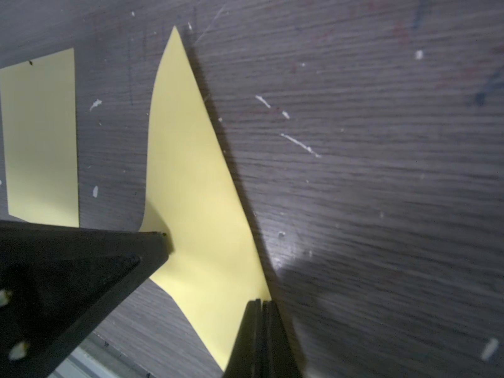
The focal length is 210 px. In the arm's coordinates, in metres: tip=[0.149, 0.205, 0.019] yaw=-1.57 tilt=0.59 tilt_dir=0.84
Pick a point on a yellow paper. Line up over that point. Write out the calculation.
Yellow paper: pixel (36, 84)
Spot straight below the gripper: (278, 299)
Offset right in the picture ~ -0.233 m
Offset up in the picture ~ 0.129 m
Picture right, in the arm's axes = (cos(yaw), sin(yaw)) = (cos(-1.57), sin(-1.57)) = (0.001, -1.000)
Picture up, in the arm's axes = (-sin(yaw), cos(yaw)) = (1.000, 0.001)
Move = offset right * picture right + offset up * picture up = -0.233 * (0.001, -1.000) + 0.129 * (1.000, 0.001) = (0.129, 0.233) m
Goal = tip + move = (0.149, 0.205) + (0.129, 0.233) = (0.278, 0.438) m
Length of the move = sqrt(0.129**2 + 0.233**2) = 0.266 m
Lined up to begin with (within 0.02 m)? 0.266 >= 0.02, so no
